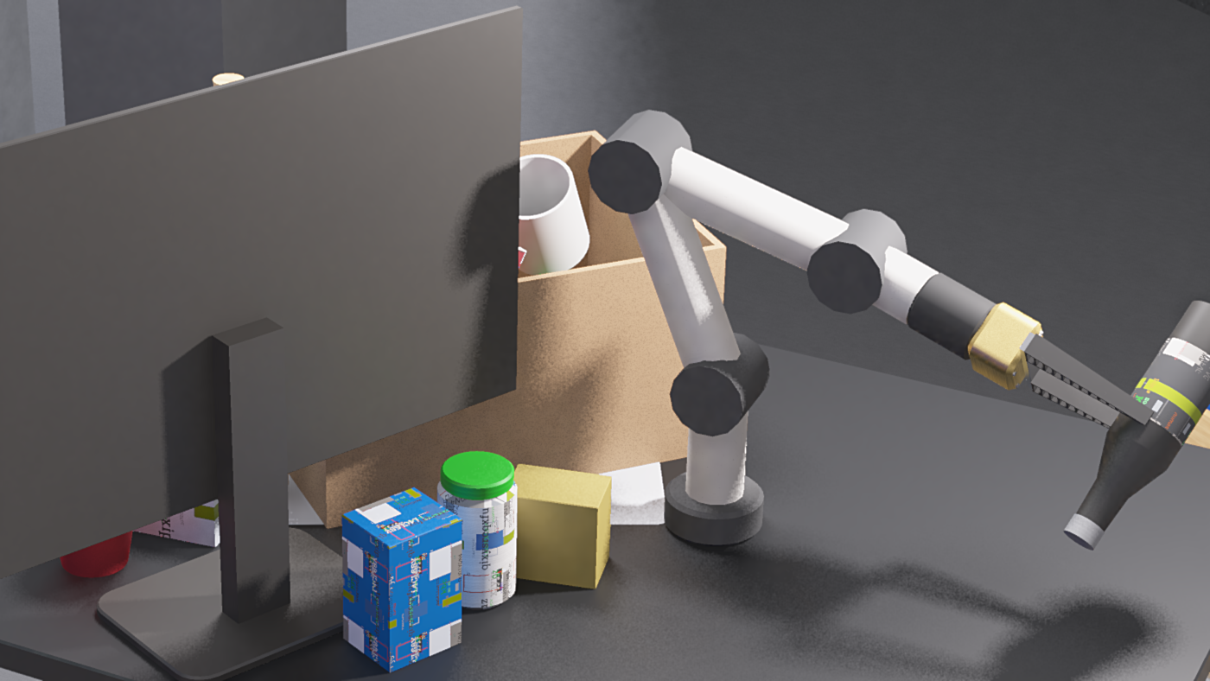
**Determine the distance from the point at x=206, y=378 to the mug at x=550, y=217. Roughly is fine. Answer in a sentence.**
Going straight from the point at x=206, y=378 to the mug at x=550, y=217 covers 47cm.

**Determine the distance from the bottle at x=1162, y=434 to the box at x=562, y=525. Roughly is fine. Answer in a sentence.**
Going straight from the bottle at x=1162, y=434 to the box at x=562, y=525 covers 53cm.

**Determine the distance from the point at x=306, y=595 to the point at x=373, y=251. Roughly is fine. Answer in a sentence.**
Going straight from the point at x=306, y=595 to the point at x=373, y=251 covers 31cm.

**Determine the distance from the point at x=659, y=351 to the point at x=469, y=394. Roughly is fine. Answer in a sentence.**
Going straight from the point at x=659, y=351 to the point at x=469, y=394 covers 21cm.

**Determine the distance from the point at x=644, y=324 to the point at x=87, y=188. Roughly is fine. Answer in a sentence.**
Going straight from the point at x=644, y=324 to the point at x=87, y=188 covers 65cm.

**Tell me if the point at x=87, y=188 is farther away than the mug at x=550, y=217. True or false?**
false

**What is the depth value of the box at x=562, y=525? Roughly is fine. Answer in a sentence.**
Relative to the camera, the box at x=562, y=525 sits at a depth of 255cm.

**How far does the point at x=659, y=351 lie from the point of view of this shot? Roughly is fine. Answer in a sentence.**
Along the camera's viewing axis, the point at x=659, y=351 is 273cm out.

